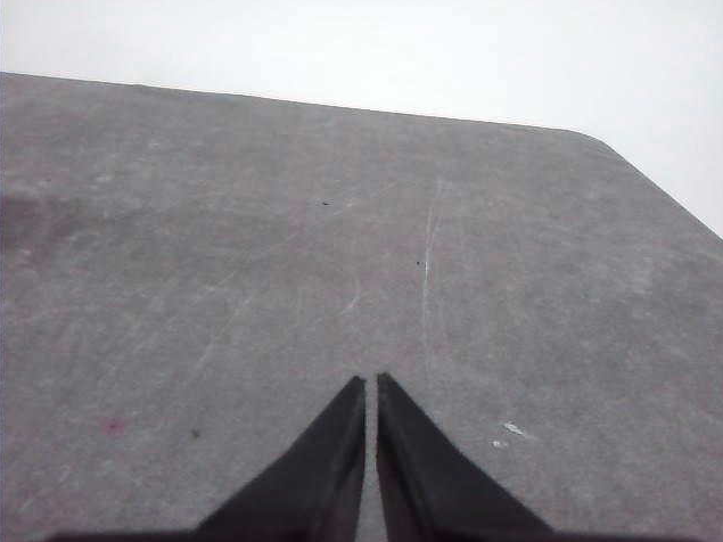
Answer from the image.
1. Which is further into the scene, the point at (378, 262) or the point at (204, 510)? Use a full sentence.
When the point at (378, 262) and the point at (204, 510) are compared by camera distance, the farther is the point at (378, 262).
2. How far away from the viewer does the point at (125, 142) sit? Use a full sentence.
The scene depth at the point at (125, 142) is 50.5 centimetres.
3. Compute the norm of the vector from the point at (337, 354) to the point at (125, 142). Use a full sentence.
distance from the point at (337, 354) to the point at (125, 142) is roughly 34.6 centimetres
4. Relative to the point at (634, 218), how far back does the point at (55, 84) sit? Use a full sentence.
The point at (55, 84) is more remote from the camera than the point at (634, 218) by 12.5 centimetres.
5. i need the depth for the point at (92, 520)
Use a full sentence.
The photo places the point at (92, 520) at a depth of 20.1 centimetres.
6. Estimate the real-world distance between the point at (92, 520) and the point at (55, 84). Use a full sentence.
The segment joining the point at (92, 520) and the point at (55, 84) has a length of 59.1 centimetres.
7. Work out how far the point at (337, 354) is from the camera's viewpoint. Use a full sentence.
The photo places the point at (337, 354) at a depth of 29.3 centimetres.
